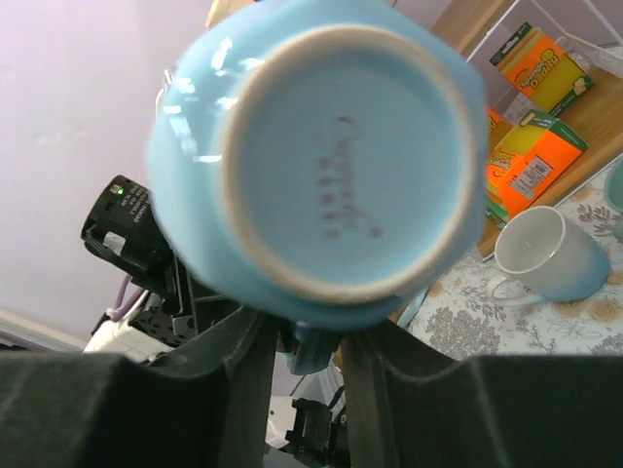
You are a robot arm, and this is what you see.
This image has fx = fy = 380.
Relative to the TCP, is the mug @ (x=571, y=257) off to the right? Answer yes or no.
yes

100 mm forward along the gripper axis — would that still leave it short of the mug @ (x=571, y=257)? Answer yes or no.
yes

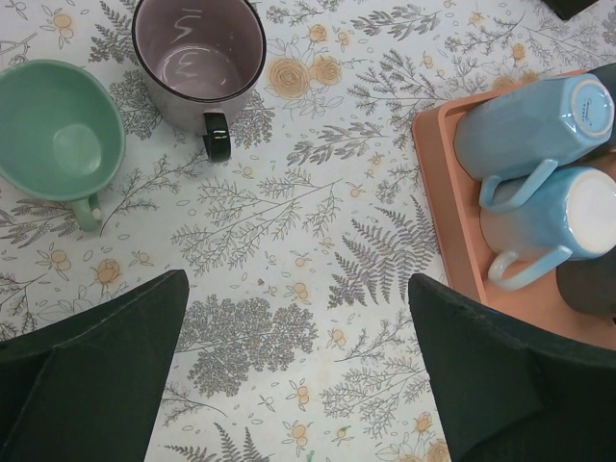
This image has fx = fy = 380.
Relative to the TCP, is the green cup off to the right? Answer yes or no.
no

70 mm forward along the gripper axis — would that still leave it short of the mug @ (x=565, y=221)? Answer yes or no.
yes

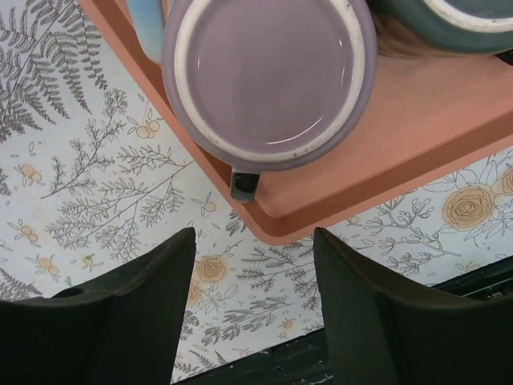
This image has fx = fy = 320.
Relative to the TCP, is the tray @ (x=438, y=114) off to the right? Answer yes or no.
yes

200 mm forward along the gripper axis — would that still leave it short of the tray? Answer yes or no.
no

